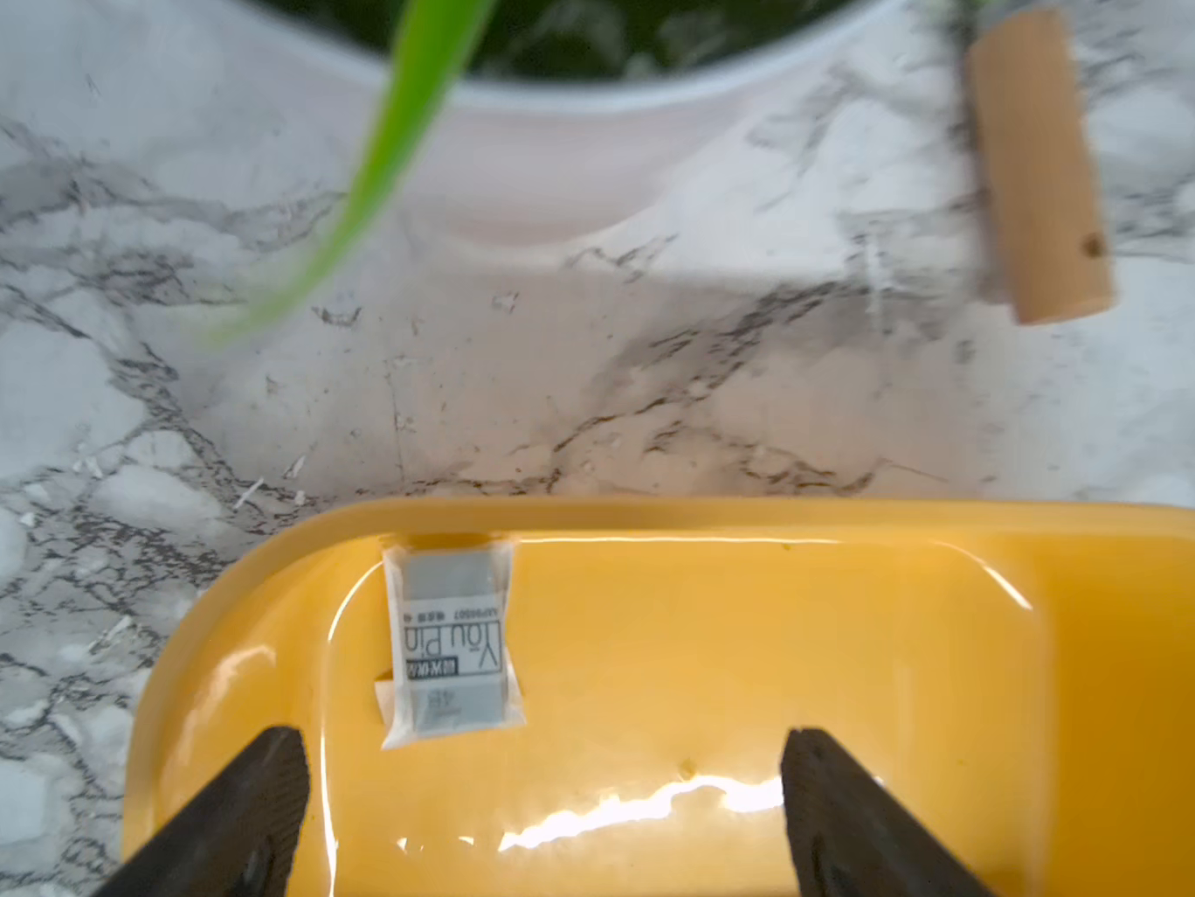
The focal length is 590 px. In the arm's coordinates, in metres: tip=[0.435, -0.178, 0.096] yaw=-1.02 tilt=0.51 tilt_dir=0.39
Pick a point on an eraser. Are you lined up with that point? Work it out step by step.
Eraser: at (452, 643)
Where the gripper would land: (515, 618)
Error right in the picture ≈ -0.017 m
Error up in the picture ≈ -0.005 m
Picture right, in the arm's axes = (cos(yaw), sin(yaw)) = (cos(-1.02), sin(-1.02)) = (0.523, -0.852)
Picture up, in the arm's axes = (-sin(yaw), cos(yaw)) = (0.852, 0.523)
Move = error right * picture right + error up * picture up = -0.017 * (0.523, -0.852) + (-0.005) * (0.852, 0.523) = (-0.013, 0.012) m
Goal = tip + move = (0.435, -0.178) + (-0.013, 0.012) = (0.422, -0.166) m
Length of the move = sqrt((-0.013)^2 + 0.012^2) = 0.018 m
Lined up (within 0.02 m)? 0.018 < 0.02, so yes
